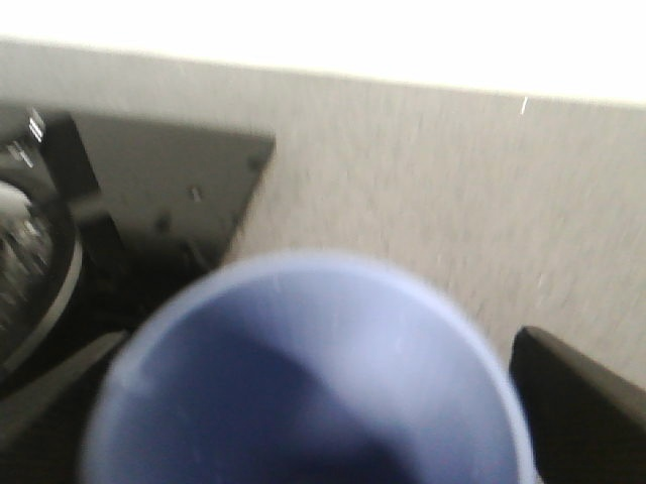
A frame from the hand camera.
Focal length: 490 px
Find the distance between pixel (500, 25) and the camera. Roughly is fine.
Pixel (500, 25) has a depth from the camera of 38 centimeters.
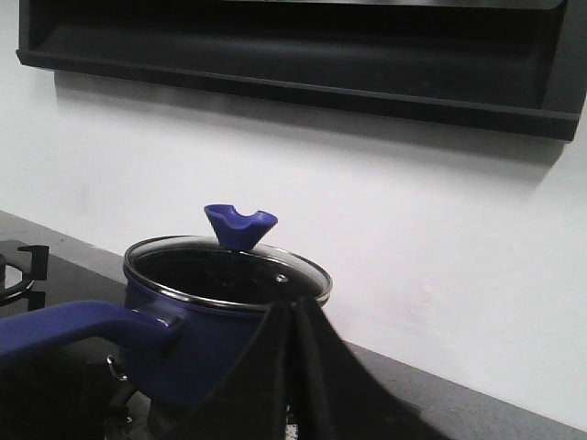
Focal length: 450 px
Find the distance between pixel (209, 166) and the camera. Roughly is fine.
Pixel (209, 166) has a depth from the camera of 72 centimeters.
